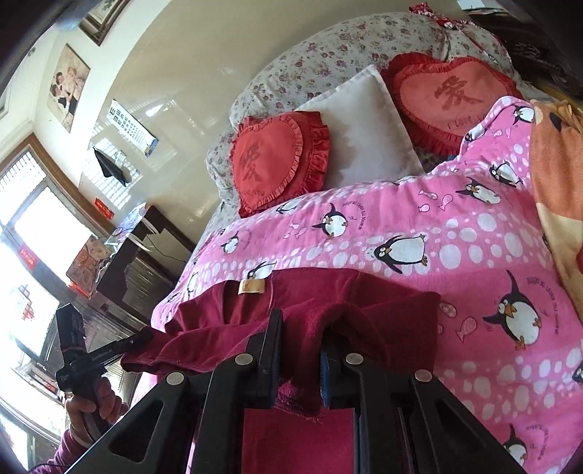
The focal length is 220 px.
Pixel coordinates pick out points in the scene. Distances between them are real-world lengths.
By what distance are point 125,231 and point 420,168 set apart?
72.93 inches

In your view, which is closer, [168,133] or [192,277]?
[192,277]

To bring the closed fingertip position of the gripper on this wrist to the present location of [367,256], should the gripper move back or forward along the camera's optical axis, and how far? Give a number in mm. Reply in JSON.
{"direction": "forward", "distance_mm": 79}

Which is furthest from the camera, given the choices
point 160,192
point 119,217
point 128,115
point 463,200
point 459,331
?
point 119,217

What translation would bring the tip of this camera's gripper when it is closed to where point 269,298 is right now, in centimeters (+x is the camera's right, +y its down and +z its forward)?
(-2.9, 0.9, 13.2)

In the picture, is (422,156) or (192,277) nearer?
(192,277)

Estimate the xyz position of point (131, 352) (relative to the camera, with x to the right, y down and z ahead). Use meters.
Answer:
(-0.229, 0.132, 0.238)

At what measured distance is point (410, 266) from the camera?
171 mm

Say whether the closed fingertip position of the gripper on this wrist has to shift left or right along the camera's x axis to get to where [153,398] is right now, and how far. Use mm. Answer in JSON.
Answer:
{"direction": "left", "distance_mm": 47}

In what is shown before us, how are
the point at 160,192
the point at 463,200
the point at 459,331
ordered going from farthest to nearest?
the point at 160,192, the point at 463,200, the point at 459,331

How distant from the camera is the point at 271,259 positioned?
321 millimetres

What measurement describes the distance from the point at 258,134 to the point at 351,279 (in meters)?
0.580

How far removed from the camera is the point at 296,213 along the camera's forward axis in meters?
0.341

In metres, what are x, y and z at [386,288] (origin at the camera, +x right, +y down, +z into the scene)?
(0.077, 0.025, 0.174)

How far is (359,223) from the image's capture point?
0.256 metres

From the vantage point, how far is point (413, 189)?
229mm

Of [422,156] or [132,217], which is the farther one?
[132,217]

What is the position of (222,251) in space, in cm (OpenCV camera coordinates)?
(-12.6, -1.4, 38.7)

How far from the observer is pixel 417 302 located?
137mm

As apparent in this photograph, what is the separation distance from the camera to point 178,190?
4.679ft

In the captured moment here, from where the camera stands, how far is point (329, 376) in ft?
0.230

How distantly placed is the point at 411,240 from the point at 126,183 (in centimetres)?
201.5

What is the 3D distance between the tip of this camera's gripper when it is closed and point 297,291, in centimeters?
10.6

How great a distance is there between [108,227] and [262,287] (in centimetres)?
248.3

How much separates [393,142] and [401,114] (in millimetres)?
118

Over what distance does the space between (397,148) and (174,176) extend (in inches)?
55.63

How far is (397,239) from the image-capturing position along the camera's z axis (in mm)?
202
